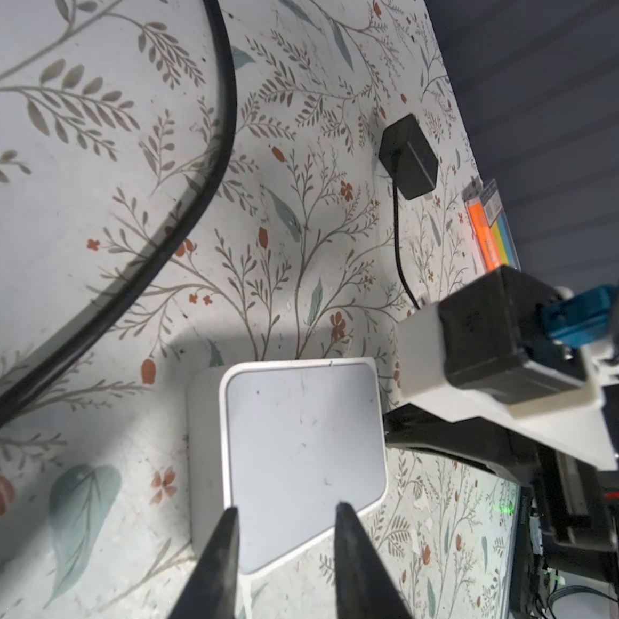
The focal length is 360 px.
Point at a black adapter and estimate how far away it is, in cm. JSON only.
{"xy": [409, 161], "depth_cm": 27.8}
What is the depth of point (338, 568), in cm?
8.2
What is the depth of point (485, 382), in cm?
10.7
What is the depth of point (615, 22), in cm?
39.0
